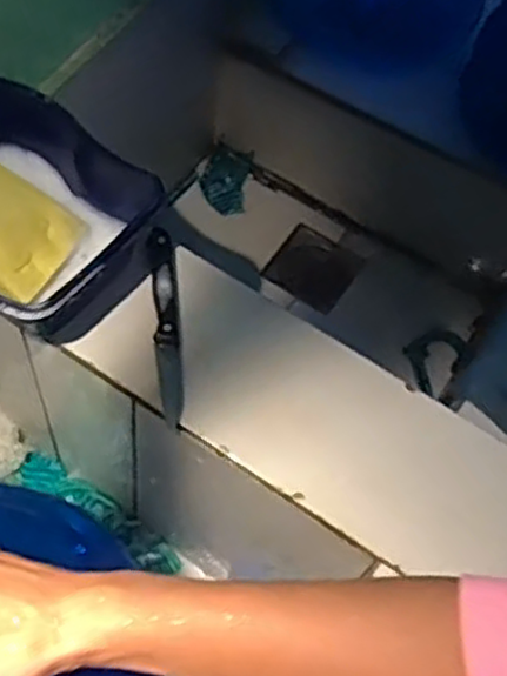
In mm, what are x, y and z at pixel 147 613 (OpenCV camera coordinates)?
(-47, 121, 361)

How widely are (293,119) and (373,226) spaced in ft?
0.636

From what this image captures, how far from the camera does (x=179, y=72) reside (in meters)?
1.110

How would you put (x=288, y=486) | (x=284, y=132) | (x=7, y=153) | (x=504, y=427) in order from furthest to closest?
(x=284, y=132) > (x=504, y=427) > (x=7, y=153) > (x=288, y=486)

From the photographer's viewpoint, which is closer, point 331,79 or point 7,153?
point 7,153

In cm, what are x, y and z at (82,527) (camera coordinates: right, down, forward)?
(-12.5, 13.9, 60.0)

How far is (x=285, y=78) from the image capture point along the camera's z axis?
1.075 metres

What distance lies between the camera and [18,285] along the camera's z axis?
2.099ft

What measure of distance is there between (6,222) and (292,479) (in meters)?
0.297

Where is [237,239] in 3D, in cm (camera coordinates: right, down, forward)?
(-2.6, -13.6, 117.1)

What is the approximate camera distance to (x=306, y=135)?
115.9cm

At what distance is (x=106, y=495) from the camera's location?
952mm

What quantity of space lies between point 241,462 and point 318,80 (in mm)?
583

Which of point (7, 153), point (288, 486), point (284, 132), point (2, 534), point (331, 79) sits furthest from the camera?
point (284, 132)

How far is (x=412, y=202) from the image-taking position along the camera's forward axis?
1.146 meters

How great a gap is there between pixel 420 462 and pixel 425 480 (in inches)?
0.54

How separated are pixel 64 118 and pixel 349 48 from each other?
1.582ft

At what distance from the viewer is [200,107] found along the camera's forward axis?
1181mm

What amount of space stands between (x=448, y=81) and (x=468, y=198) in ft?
0.456

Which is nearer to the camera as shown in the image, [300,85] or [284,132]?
[300,85]

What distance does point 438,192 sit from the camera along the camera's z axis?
1094 millimetres

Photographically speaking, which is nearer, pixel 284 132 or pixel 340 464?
pixel 340 464

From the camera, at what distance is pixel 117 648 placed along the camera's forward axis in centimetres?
35.9
